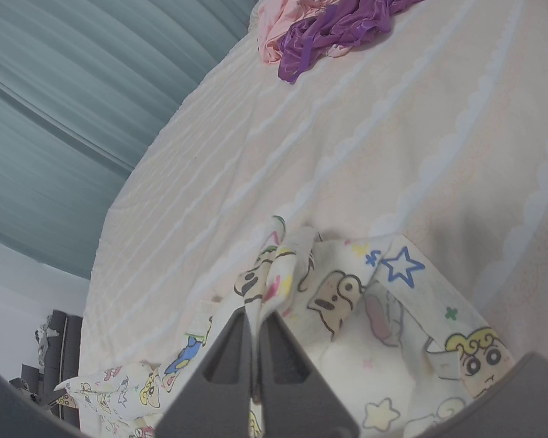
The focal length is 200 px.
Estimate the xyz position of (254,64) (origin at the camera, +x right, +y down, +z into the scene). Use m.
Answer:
(-0.043, -0.415, 0.449)

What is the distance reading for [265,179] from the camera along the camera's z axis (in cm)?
22.7

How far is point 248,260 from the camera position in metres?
0.192

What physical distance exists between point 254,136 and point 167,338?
30.8cm

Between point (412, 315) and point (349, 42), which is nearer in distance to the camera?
point (412, 315)

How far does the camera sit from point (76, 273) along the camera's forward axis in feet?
5.153

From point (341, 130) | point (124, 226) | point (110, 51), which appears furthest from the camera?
point (110, 51)

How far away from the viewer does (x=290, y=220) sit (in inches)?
7.22

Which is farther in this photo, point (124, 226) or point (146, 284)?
point (124, 226)

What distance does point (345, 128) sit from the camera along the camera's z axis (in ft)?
0.608

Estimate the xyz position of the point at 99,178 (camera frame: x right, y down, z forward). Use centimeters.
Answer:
(-135.9, -29.8, 118.9)

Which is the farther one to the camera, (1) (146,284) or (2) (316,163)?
(1) (146,284)

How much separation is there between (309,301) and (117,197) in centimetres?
137.6

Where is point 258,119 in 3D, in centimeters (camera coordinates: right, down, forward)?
(-2.2, -15.8, 29.7)

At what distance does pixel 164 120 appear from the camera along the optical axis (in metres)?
1.188

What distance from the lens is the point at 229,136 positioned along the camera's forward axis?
1.112 ft

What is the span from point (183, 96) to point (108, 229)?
1001 millimetres

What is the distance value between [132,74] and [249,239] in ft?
4.812

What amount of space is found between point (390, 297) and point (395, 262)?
2.2 centimetres

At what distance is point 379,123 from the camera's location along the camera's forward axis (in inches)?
6.48

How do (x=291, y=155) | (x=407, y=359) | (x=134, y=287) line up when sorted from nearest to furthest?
(x=407, y=359) → (x=291, y=155) → (x=134, y=287)

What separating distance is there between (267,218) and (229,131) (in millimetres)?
233

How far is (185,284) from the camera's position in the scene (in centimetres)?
24.2
